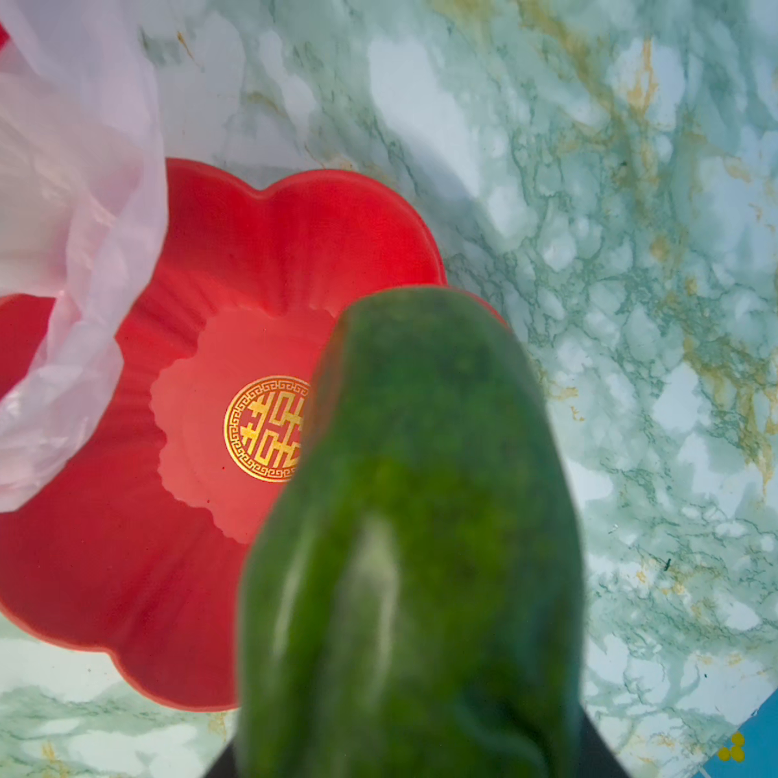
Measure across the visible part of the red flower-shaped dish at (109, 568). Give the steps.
Physical span ≈ 23.0 cm
Opposite edges: (88, 649), (324, 171)
Span in the image = √((324 - 88)² + (649 - 171)²) = 533 px
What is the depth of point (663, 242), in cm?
27.4
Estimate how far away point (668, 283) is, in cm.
28.2
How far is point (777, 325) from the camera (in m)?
0.309
